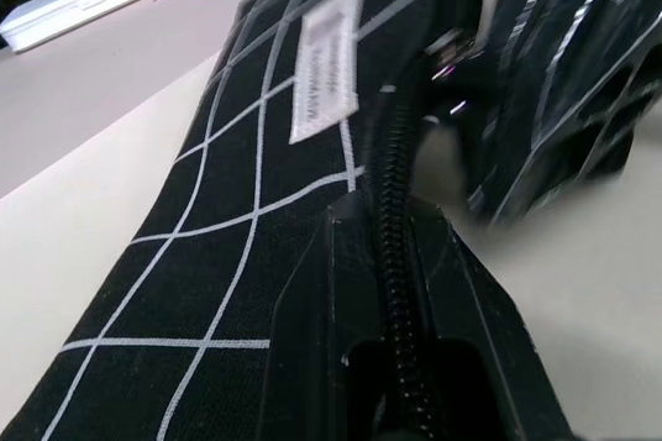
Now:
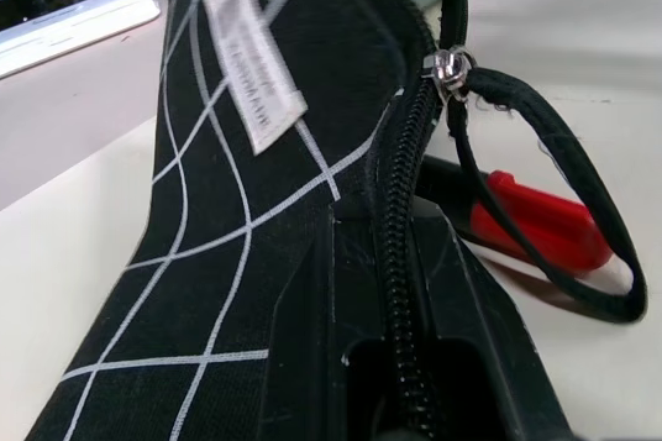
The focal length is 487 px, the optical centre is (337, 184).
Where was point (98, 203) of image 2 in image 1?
[125, 174]
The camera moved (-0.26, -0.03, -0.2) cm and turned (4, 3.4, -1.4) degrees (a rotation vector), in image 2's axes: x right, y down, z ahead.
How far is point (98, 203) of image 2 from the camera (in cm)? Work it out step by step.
Same point in image 1: (125, 174)
Lens distortion: small
With the camera's turn undone = (125, 174) rotated by (-4, -3.4, 1.4) degrees = (89, 203)
Shift in x = 89 - 98 = -9 px, too small to triangulate
Depth ~ 22.9 cm
